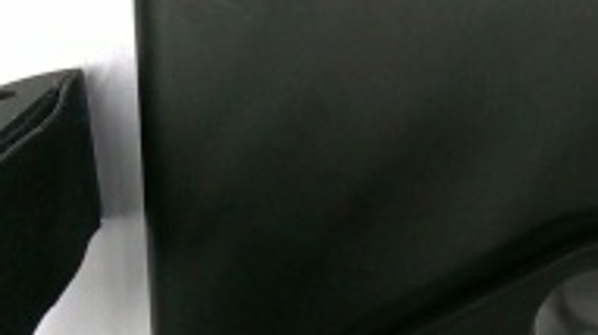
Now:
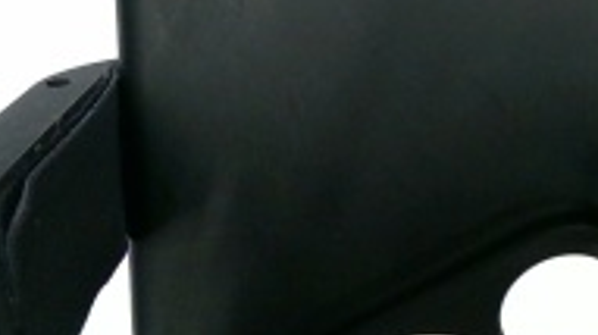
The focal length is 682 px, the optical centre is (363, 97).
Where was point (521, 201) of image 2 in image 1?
moved
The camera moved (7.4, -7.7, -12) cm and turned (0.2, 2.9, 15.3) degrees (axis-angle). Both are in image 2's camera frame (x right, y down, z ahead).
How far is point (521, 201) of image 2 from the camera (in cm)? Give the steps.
Match in image 1: it moved, so can't triangulate
Estimated depth: about 8.3 cm
